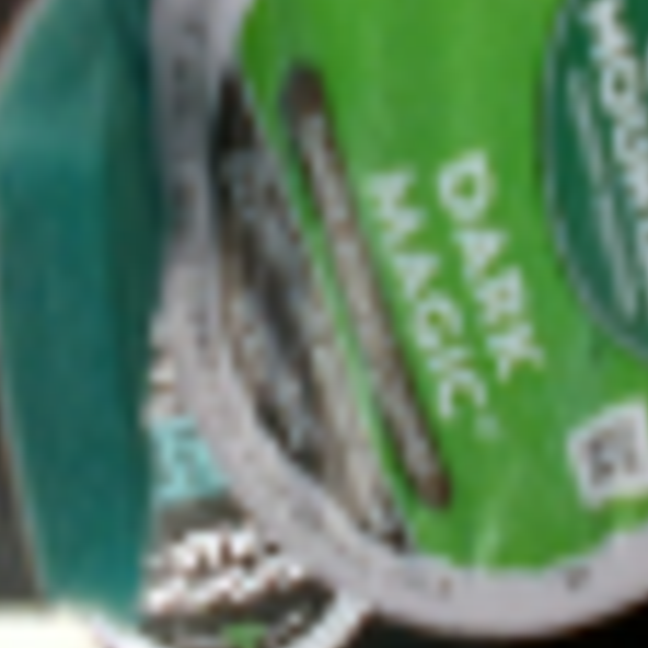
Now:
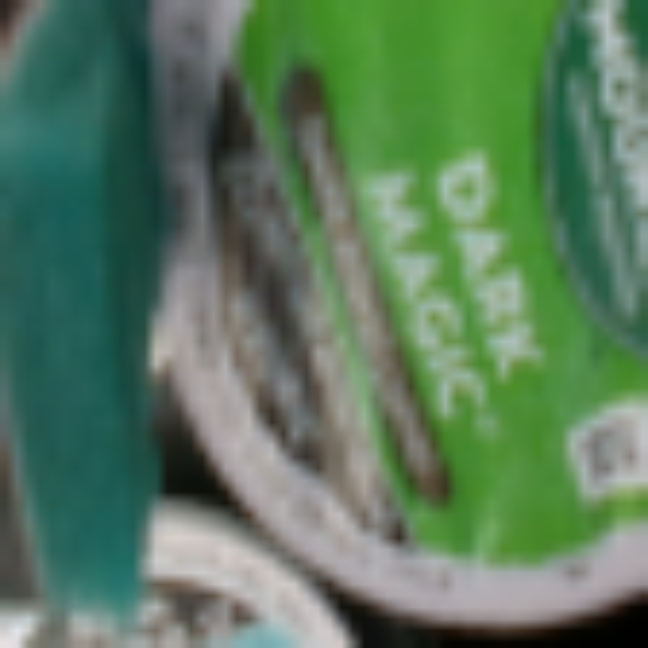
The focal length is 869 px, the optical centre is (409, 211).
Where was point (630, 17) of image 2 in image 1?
moved
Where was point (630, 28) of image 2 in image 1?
moved
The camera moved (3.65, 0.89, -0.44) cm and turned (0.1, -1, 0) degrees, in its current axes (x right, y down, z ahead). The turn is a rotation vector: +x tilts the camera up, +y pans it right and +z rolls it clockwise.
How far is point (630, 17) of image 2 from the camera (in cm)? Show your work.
Match in image 1: it moved, so can't triangulate
Depth: about 10.1 cm
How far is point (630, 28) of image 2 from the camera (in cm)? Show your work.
Match in image 1: it moved, so can't triangulate
Depth: about 10.2 cm
